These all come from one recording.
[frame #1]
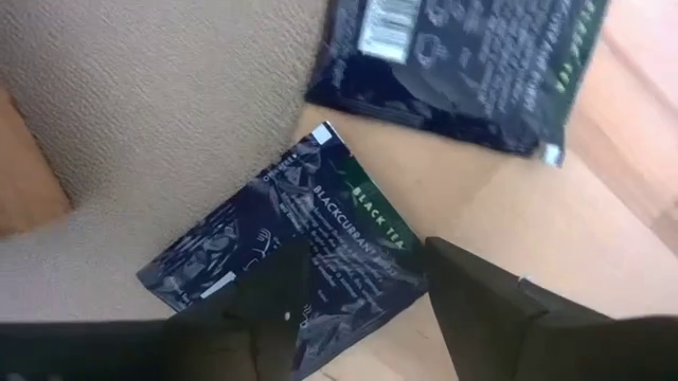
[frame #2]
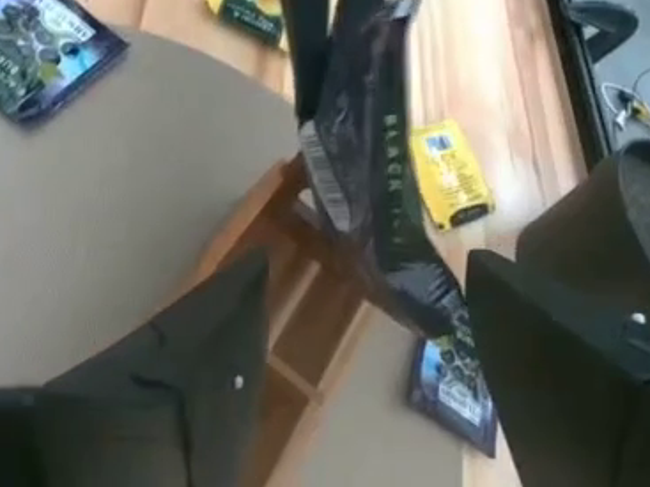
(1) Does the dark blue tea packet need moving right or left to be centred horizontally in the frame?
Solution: right
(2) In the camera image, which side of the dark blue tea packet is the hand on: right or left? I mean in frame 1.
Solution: left
